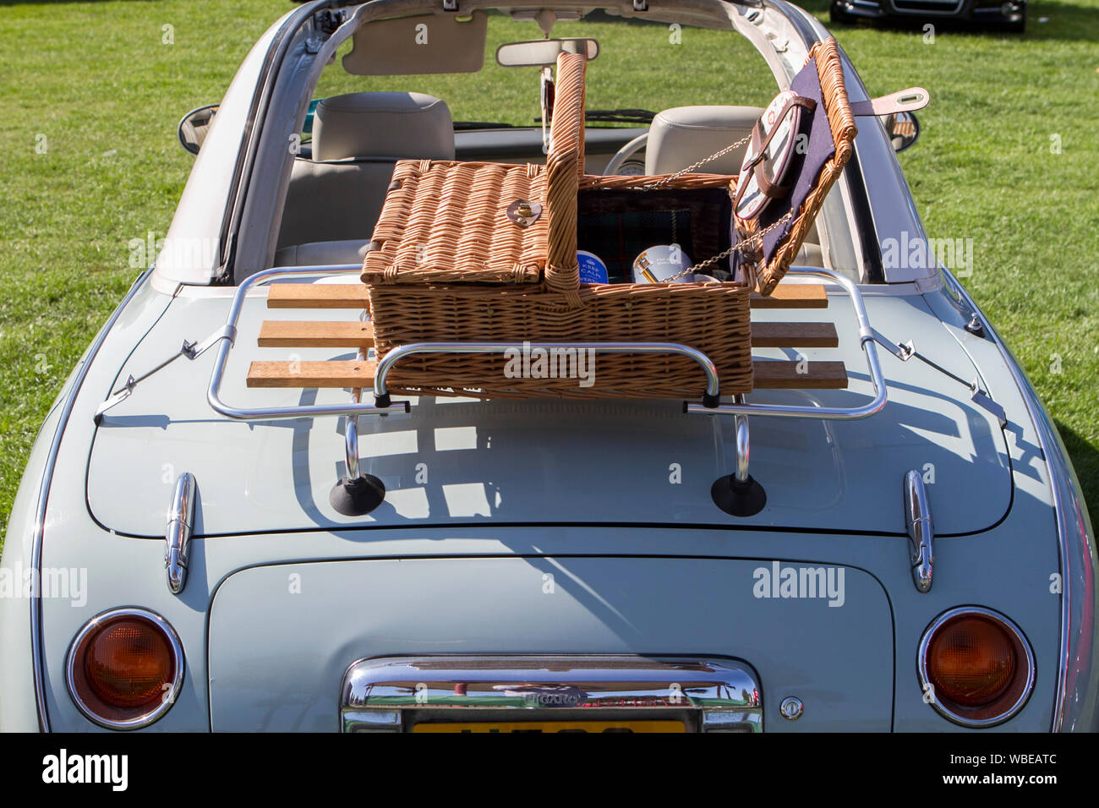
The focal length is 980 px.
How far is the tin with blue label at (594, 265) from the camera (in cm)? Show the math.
Edge pixels: (590, 252), (590, 284)
Actual size: about 6.8 cm
Size in pixels = 284 - 252 = 32 px
Distance = focal length * actual size / size in pixels = 980 * 6.8 / 32 = 208.2 cm
